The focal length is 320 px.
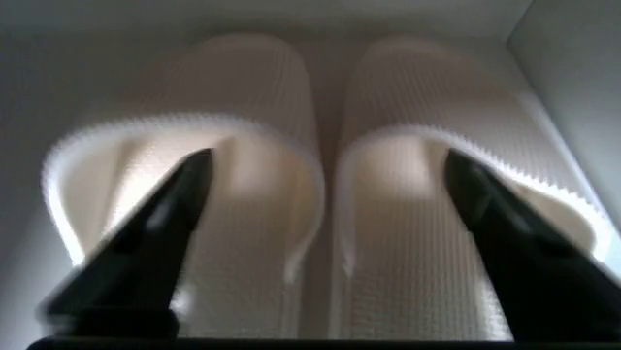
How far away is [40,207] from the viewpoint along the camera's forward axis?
0.177 metres

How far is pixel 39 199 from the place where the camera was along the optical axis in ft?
0.587
